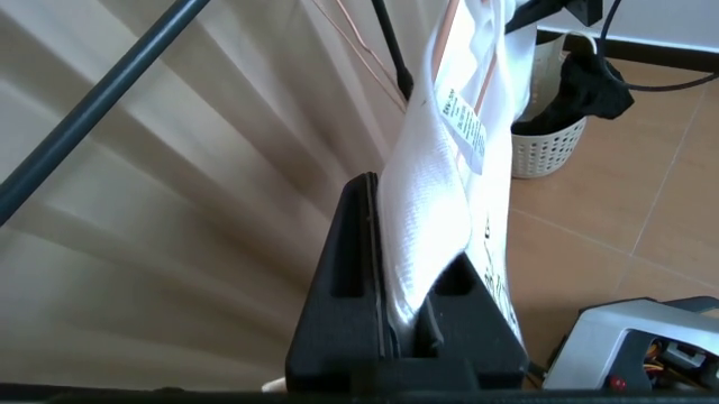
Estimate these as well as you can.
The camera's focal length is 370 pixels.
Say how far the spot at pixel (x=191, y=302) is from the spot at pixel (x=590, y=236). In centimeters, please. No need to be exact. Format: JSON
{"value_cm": 125}
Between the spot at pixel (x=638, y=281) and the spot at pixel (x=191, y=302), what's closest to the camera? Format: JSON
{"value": "spot at pixel (x=191, y=302)"}
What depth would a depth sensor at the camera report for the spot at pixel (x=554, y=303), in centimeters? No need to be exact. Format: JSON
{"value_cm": 119}
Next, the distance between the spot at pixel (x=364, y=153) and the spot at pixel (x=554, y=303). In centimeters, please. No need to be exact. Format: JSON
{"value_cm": 79}
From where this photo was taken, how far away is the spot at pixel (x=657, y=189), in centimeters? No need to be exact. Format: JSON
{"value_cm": 123}
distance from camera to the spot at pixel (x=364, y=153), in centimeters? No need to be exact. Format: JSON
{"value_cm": 109}
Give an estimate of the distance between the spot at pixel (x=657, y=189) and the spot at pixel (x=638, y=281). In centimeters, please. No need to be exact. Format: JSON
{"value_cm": 34}
